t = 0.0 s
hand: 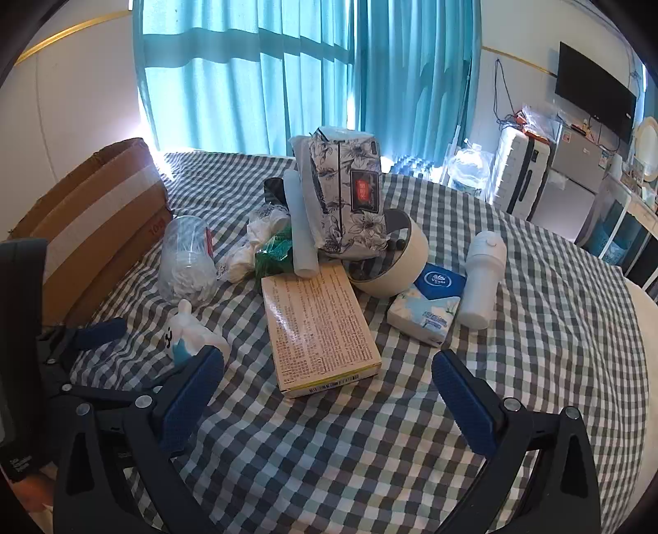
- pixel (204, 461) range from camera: 0.130 meters
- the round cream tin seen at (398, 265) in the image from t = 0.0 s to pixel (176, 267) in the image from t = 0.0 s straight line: 0.202 meters
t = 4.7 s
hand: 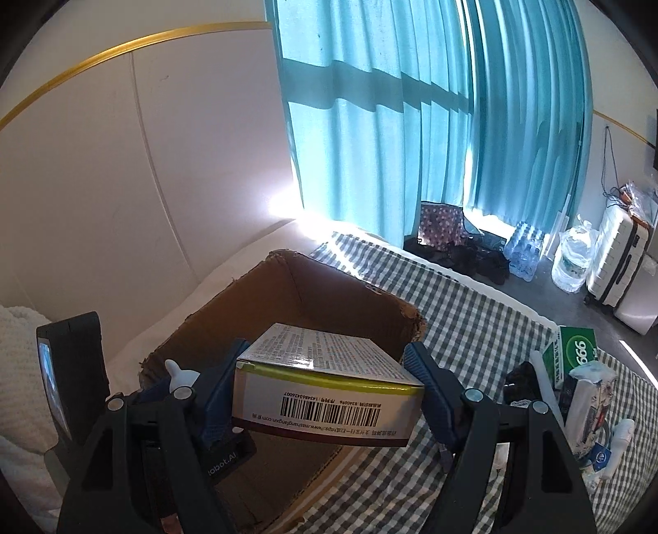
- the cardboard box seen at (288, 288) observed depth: 0.371 meters
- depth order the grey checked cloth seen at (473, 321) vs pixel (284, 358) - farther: The grey checked cloth seen at (473, 321)
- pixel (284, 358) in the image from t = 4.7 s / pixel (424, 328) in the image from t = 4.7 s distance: 0.168 meters
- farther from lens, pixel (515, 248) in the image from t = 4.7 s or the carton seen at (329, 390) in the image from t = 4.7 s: Pixel (515, 248) in the image from t = 4.7 s
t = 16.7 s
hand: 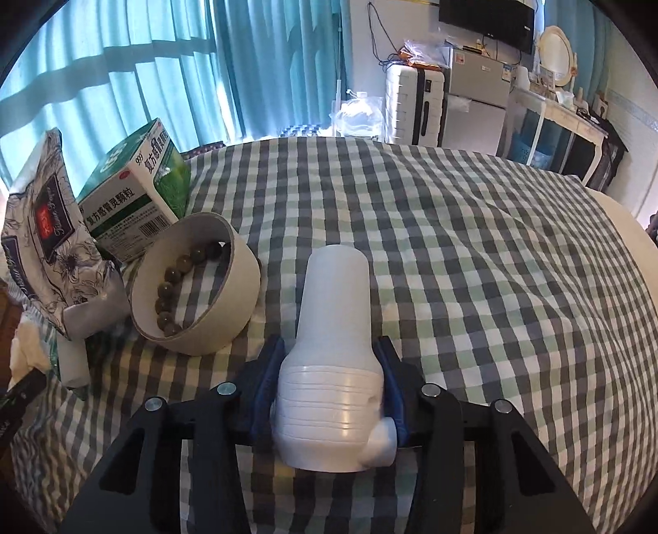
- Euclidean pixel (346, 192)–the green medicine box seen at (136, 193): 0.154 meters
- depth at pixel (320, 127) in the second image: 0.693 meters
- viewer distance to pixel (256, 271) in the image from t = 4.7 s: 0.318 meters
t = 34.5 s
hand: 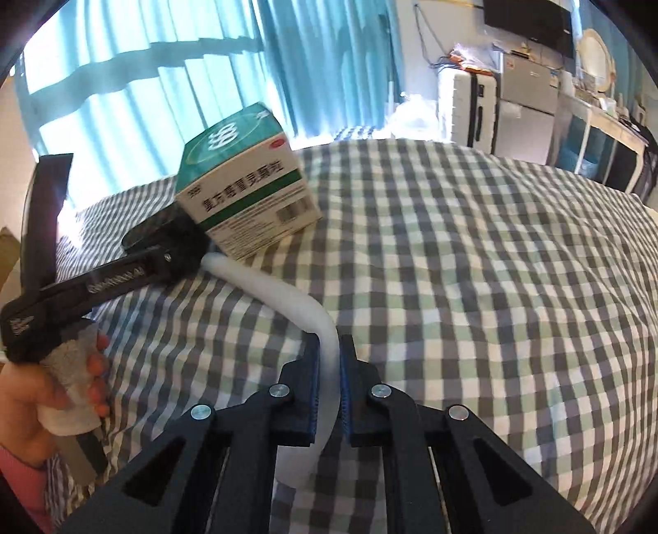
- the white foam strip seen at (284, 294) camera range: 0.139 meters
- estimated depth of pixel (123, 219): 0.268 meters
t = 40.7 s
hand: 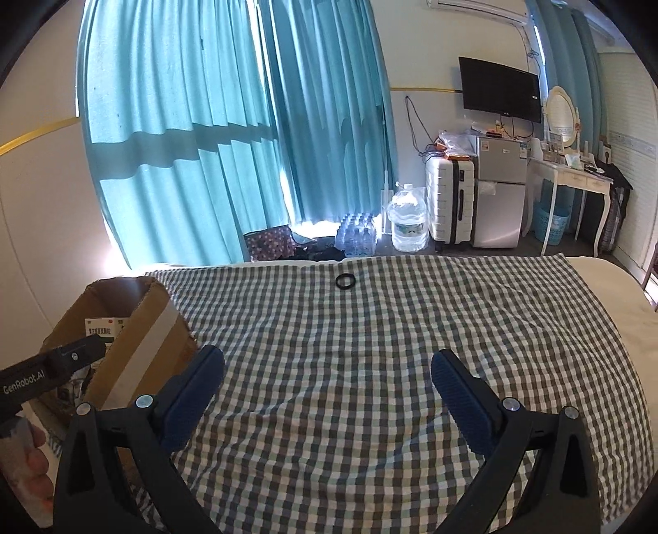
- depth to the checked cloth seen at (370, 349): 0.329 meters
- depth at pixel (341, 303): 0.411 meters
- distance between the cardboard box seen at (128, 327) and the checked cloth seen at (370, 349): 0.312 meters
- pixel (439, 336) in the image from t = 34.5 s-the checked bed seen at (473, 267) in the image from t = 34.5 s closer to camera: Pixel (439, 336) in the image from t = 34.5 s
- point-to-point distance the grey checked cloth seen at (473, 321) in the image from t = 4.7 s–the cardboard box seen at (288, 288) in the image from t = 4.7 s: 0.301 meters
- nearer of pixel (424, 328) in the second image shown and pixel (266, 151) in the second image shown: Pixel (424, 328) in the second image shown
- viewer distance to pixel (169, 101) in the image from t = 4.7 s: 0.321 meters
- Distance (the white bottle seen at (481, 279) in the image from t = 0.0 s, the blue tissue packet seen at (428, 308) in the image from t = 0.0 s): 0.063 meters
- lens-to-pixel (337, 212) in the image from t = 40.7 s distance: 2.105 meters
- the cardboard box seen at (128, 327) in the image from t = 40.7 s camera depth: 0.225 meters
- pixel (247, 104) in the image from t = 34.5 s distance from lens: 1.264 meters
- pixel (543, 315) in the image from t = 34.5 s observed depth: 0.103 meters
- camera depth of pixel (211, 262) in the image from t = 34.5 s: 0.171 meters
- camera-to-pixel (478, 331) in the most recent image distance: 0.309 meters
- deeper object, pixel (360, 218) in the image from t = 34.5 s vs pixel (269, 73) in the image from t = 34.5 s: Pixel (269, 73) in the image from t = 34.5 s
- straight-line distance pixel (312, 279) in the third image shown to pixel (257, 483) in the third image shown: 0.098 meters
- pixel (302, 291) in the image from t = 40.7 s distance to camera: 0.449 meters
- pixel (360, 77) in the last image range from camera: 1.453 meters
